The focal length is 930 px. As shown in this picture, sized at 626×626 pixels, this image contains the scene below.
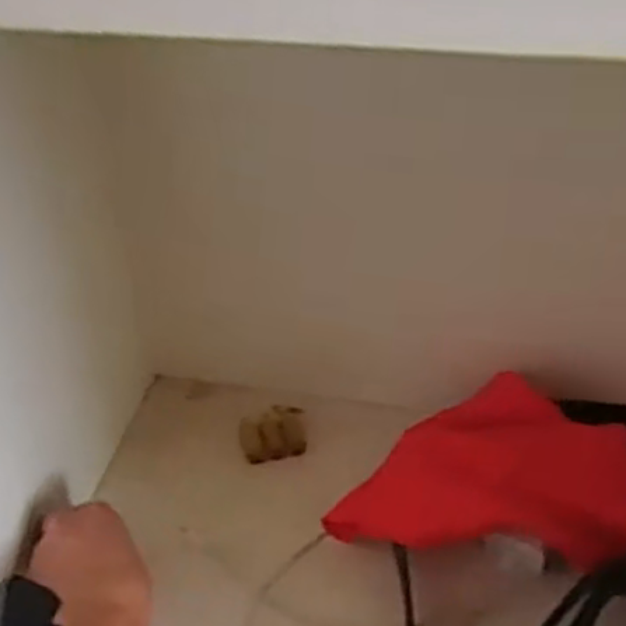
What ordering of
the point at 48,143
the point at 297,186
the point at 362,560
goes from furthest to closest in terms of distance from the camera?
the point at 297,186 > the point at 362,560 > the point at 48,143

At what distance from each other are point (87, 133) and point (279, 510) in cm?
29.4

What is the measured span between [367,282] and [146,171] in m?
0.205

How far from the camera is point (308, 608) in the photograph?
612 millimetres

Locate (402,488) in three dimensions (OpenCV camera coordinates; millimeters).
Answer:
(61, 120, 633)

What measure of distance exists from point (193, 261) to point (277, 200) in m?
0.078

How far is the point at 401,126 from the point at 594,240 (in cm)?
17.4

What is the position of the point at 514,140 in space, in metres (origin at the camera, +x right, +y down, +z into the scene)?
(0.151, -0.127, 0.730)

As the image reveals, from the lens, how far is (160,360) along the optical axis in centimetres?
70.7

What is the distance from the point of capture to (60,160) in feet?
1.943

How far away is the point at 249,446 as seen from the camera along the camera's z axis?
0.715 metres

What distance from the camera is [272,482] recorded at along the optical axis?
70.2 centimetres

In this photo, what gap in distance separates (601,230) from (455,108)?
0.147m

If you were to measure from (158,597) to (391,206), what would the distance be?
34.6 centimetres

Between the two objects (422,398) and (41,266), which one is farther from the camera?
(422,398)

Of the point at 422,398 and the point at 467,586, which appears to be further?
the point at 422,398

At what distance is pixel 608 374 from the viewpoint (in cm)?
75.8

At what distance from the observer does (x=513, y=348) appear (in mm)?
773

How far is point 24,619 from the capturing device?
1.434 feet

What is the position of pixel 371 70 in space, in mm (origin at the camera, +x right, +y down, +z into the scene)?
(41, -170, 696)

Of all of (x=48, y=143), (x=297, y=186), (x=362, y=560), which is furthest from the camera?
(x=297, y=186)

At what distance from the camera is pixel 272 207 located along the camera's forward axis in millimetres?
713

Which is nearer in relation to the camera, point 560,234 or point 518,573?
point 518,573
